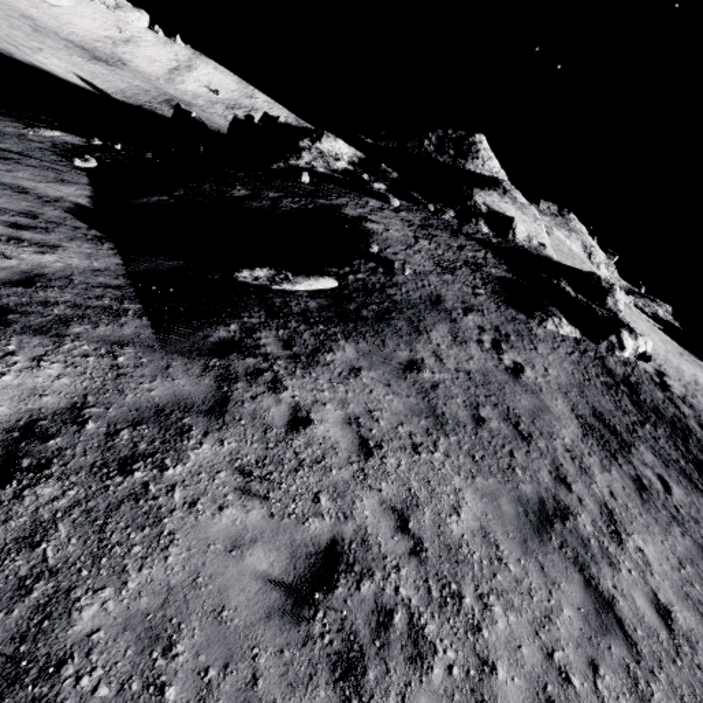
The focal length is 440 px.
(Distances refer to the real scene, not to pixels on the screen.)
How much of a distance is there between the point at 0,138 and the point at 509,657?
2070cm

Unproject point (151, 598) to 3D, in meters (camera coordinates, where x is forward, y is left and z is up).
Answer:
(3.62, 1.60, -1.99)

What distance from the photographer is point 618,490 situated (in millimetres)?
8581

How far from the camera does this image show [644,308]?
4689 cm

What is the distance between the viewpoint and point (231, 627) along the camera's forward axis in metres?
3.63

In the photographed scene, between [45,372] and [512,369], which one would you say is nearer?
[45,372]

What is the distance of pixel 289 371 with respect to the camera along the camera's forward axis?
24.8 feet

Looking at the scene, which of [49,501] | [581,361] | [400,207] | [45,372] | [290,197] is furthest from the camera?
[400,207]

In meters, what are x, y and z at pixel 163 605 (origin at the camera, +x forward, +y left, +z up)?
(3.61, 1.50, -2.04)

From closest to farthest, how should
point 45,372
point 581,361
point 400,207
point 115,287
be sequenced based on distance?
point 45,372 < point 115,287 < point 581,361 < point 400,207

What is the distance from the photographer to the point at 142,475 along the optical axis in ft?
15.1

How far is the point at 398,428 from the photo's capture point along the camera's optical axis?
741 centimetres

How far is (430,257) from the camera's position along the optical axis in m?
19.2

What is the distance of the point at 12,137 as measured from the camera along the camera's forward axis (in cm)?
1644

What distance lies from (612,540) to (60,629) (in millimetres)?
7427

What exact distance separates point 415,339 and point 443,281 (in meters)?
6.60

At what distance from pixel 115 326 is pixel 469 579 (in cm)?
607

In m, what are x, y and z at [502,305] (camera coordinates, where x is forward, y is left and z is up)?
(17.41, -6.18, 1.87)

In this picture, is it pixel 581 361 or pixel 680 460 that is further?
pixel 581 361

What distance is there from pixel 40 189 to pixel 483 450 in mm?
13681

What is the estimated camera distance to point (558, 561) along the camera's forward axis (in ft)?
19.7

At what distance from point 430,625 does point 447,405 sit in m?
4.99

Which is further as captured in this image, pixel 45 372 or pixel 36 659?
pixel 45 372
